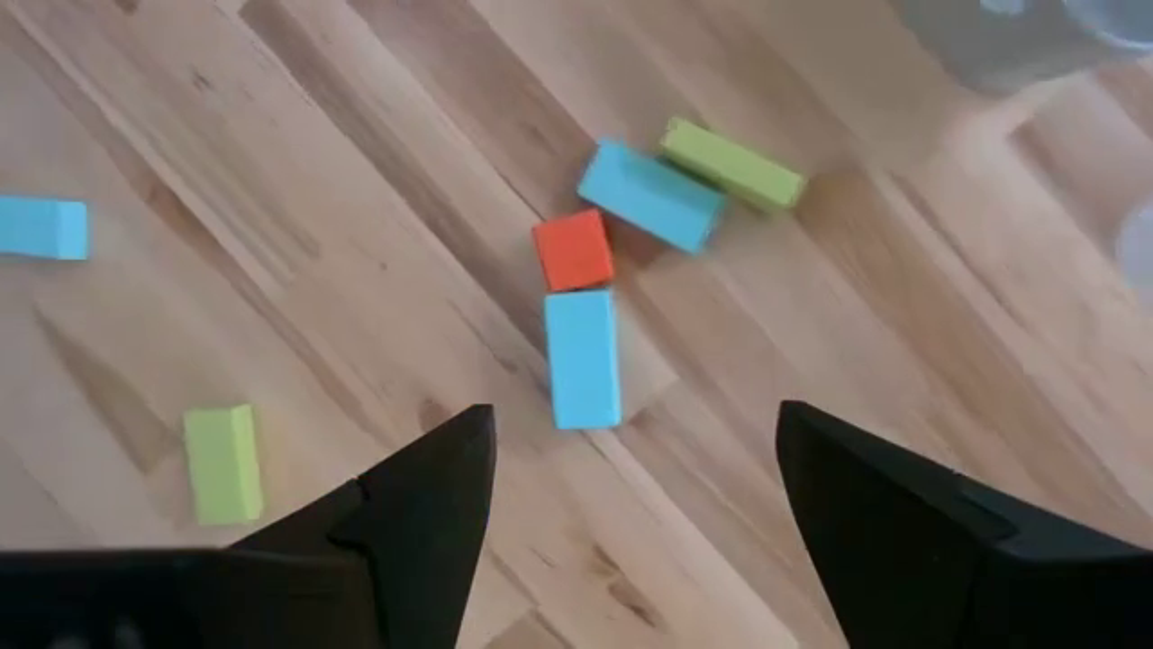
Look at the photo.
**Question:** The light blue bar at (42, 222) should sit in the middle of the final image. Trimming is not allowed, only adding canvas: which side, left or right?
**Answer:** left

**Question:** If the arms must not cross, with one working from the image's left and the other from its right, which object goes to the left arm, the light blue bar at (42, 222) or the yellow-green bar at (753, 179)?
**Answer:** the light blue bar

